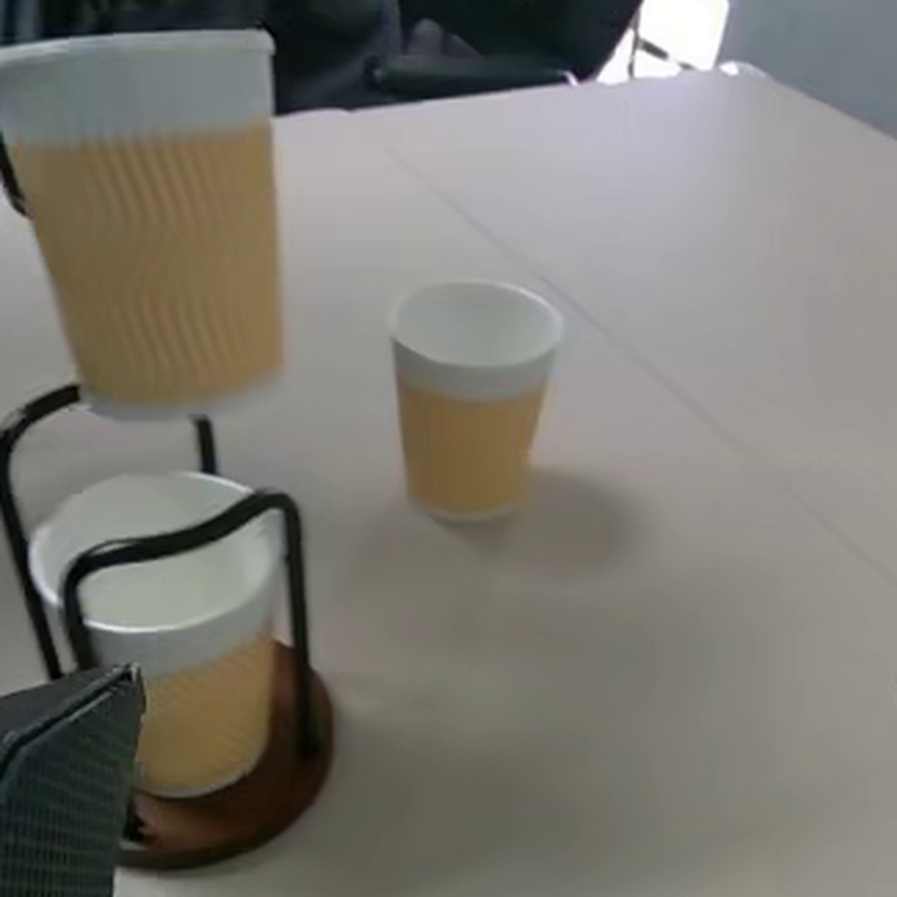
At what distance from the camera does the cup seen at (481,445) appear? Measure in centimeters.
Approximately 44 cm.
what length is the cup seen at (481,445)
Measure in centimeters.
10 cm or so.
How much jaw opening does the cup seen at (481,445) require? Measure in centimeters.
About 6 cm.
